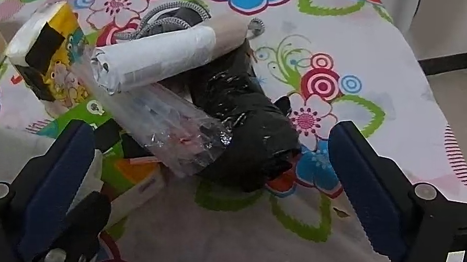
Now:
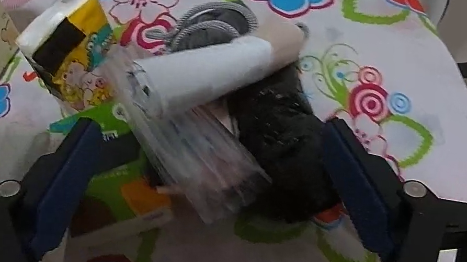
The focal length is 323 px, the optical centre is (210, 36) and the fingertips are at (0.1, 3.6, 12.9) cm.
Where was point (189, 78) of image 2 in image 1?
[143, 57]
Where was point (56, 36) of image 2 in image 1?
[40, 41]
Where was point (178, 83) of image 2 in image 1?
[133, 62]
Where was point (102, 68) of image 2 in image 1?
[79, 66]
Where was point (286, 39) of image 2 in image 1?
[230, 26]
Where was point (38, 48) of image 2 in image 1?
[27, 52]
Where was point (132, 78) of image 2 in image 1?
[96, 62]
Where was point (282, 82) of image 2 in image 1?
[231, 67]
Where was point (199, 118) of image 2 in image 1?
[161, 97]
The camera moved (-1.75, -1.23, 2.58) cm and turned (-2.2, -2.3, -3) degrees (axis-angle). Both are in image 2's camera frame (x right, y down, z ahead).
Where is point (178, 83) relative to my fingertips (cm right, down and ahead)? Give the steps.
Match in image 1: (133, 62)
Lens distortion: small
Corrected for the turn = (133, 62) rotated by (2.2, 2.3, 3) degrees = (146, 46)
Disparity in y = 46 - 83 = -37 px
Pixels from centre = 46 - 36 = 10 px
Depth = (focal length * move down - pixels from centre * move ahead) / disparity = (323 * (-1.23) - 10 * 2.58) / (-37) = (-397.29 - 25.8) / (-37) = -423.09 / (-37) = 11.4 cm
Right of the camera = (x - centre x) * depth / focal length = (178 - 210) * 11.4 / 323 = -1.1 cm
Down from the camera = (y - centre y) * depth / focal length = (83 - 36) * 11.4 / 323 = 1.7 cm
From the fingertips = (right, down, depth) - fingertips = (-1.1, 1.7, 11.4) - (0.1, 3.6, 12.9) = (-1.2, -1.9, -1.5) cm
Would the fingertips close on that exact spot? no
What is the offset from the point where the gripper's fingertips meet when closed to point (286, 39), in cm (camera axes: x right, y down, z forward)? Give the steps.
Match in image 1: (230, 26)
Lens distortion: small
Corrected for the turn = (230, 26) rotated by (2.2, 2.3, 3) degrees = (244, 15)
Disparity in x = 244 - 286 = -42 px
Pixels from centre = 244 - 210 = 34 px
Depth = (focal length * move right - pixels from centre * move ahead) / disparity = (323 * (-1.75) - 34 * 2.58) / (-42) = (-565.25 - 87.72) / (-42) = -652.97 / (-42) = 15.5 cm
Right of the camera = (x - centre x) * depth / focal length = (286 - 210) * 15.5 / 323 = 3.6 cm
Down from the camera = (y - centre y) * depth / focal length = (39 - 36) * 15.5 / 323 = 0.1 cm
From the fingertips = (right, down, depth) - fingertips = (3.6, 0.1, 15.5) - (0.1, 3.6, 12.9) = (3.5, -3.5, 2.6) cm
Would the fingertips close on that exact spot? no
